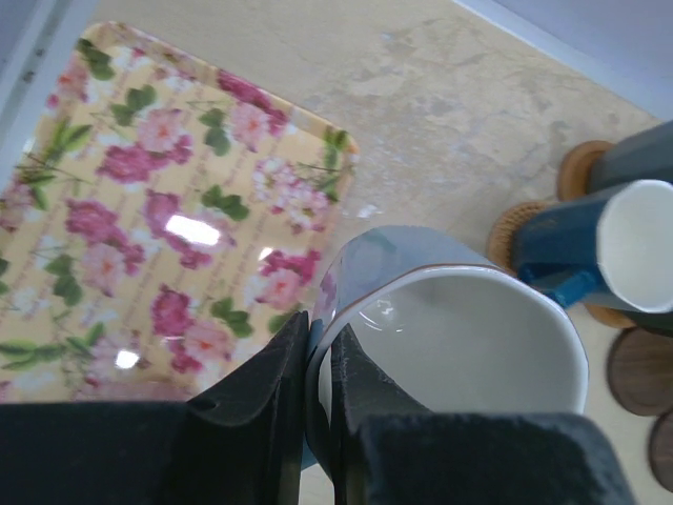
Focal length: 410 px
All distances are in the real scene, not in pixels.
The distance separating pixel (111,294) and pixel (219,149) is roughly 0.131 meters.
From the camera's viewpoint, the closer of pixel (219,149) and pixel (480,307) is pixel (480,307).
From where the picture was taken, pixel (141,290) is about 0.295 meters away.
